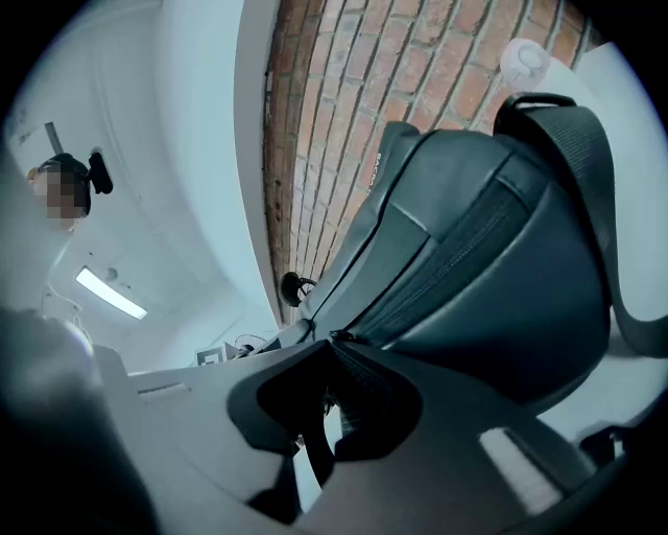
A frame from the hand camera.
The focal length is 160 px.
pixel (197, 278) further than 170 cm from cam
Options: No | Yes
Yes
camera to pixel (343, 132) distance pls
Options: 15 cm | 32 cm
32 cm
Guess how far pixel (233, 296) is from the lens.
Options: 259 cm | 138 cm | 73 cm
259 cm
what depth is pixel (228, 235) at
Options: 94 cm | 52 cm | 171 cm
94 cm
what is distance of pixel (297, 230) to the camera
Options: 117 cm | 196 cm | 69 cm
69 cm
Pixel (267, 135) — depth?
Options: 23 cm | 12 cm | 44 cm | 86 cm
44 cm
Calculate the distance from pixel (233, 296) to pixel (343, 132).
Options: 308 cm | 460 cm
308 cm
